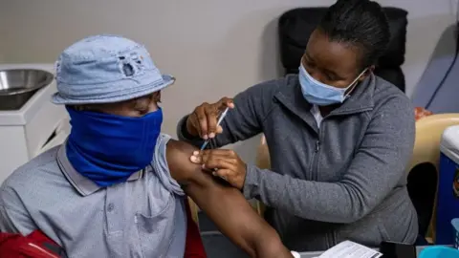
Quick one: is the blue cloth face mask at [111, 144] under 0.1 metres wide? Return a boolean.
false
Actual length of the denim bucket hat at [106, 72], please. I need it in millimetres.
about 280 millimetres
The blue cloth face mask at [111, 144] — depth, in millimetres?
about 2117 millimetres
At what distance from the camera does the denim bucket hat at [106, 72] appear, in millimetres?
about 2061 millimetres
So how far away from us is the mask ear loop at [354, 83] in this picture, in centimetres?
about 243.4 centimetres
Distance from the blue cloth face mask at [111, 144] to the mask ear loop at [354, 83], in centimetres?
about 73.5 centimetres
